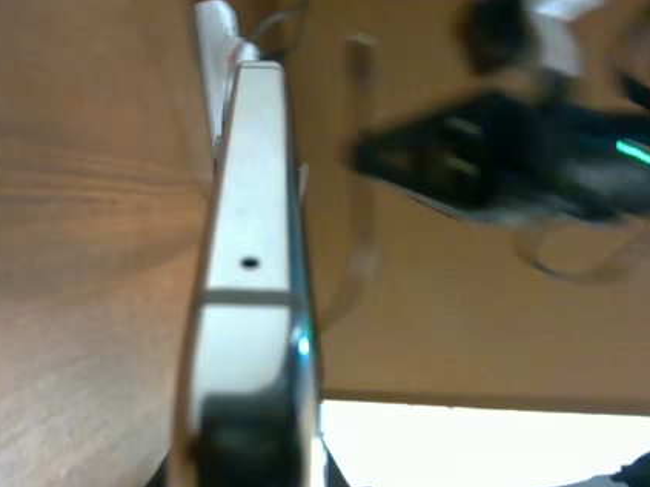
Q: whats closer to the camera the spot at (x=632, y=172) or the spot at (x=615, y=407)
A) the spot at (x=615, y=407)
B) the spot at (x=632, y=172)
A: B
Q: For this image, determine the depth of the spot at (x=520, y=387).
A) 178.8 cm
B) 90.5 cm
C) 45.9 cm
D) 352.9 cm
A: B
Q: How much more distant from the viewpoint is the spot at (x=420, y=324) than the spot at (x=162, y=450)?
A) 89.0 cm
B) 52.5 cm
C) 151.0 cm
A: B
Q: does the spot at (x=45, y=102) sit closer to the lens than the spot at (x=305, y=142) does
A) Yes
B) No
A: A
